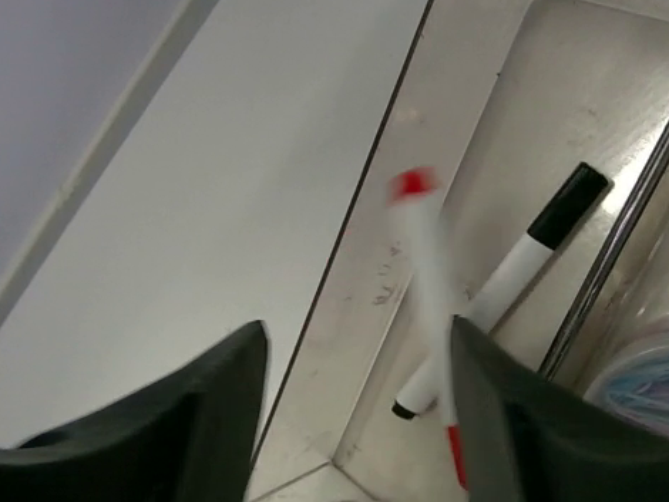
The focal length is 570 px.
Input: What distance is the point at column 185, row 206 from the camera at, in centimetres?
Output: 32.1
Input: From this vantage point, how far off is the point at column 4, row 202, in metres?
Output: 0.404
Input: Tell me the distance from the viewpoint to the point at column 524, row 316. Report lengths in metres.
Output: 0.204
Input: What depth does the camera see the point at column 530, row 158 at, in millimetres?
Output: 204
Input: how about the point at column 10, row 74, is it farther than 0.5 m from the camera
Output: no
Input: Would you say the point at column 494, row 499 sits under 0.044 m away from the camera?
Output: no
